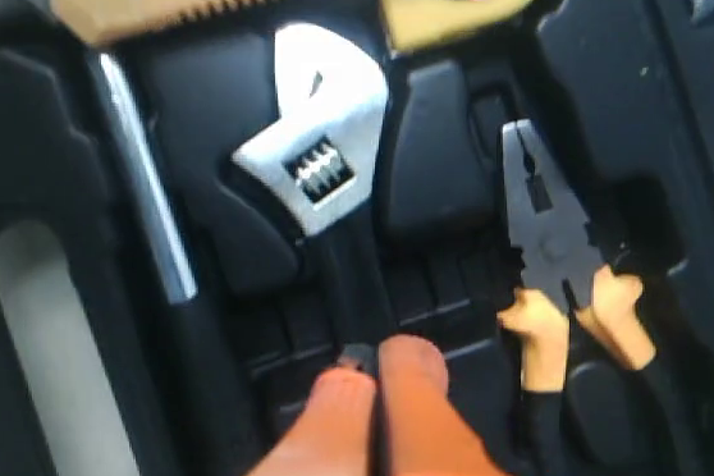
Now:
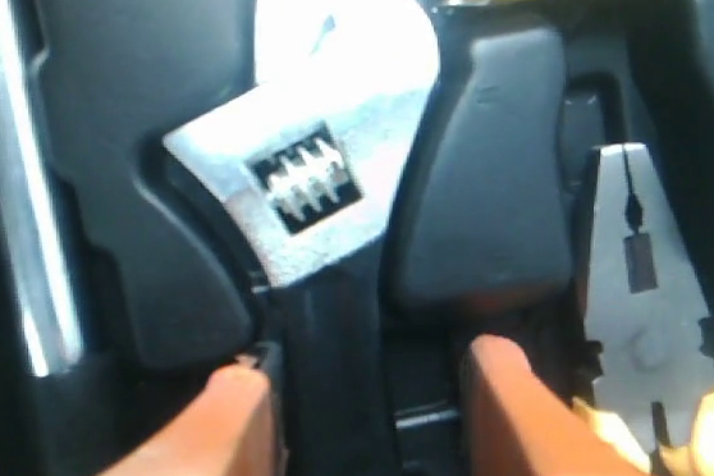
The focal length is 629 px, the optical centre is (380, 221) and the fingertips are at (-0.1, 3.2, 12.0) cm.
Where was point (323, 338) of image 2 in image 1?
[343, 265]
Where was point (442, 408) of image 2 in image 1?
[429, 309]
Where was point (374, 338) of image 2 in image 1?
[375, 263]
